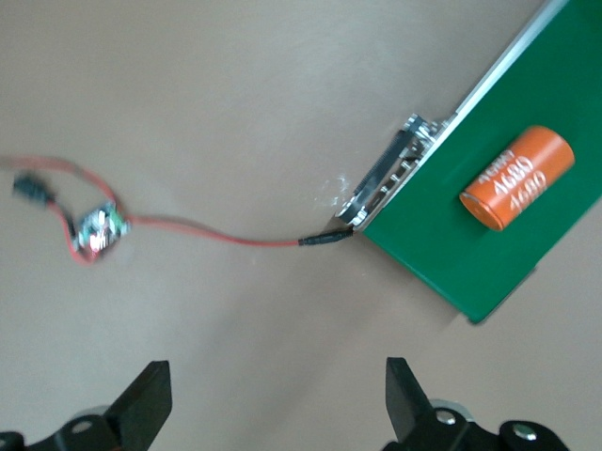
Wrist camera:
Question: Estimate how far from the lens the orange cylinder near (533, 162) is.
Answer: I'd say 29.9 cm.

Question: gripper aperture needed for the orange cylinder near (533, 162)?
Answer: Close to 4.6 cm.

